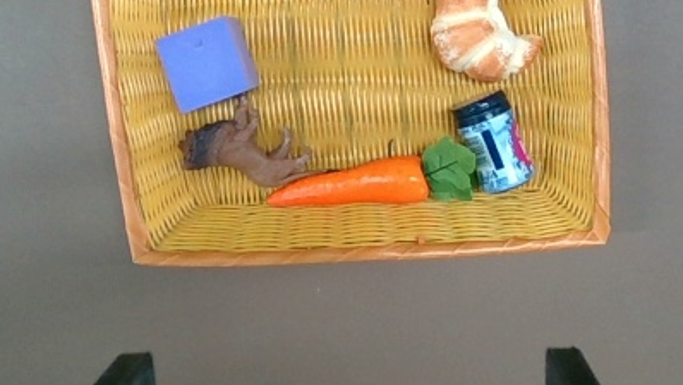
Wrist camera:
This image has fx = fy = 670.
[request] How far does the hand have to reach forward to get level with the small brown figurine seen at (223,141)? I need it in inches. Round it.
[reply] ~16 in
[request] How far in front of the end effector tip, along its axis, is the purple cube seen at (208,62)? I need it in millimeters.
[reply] ~364 mm
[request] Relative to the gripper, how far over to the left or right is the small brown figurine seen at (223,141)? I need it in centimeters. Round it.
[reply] 13 cm to the left
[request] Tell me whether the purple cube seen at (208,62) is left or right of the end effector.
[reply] left
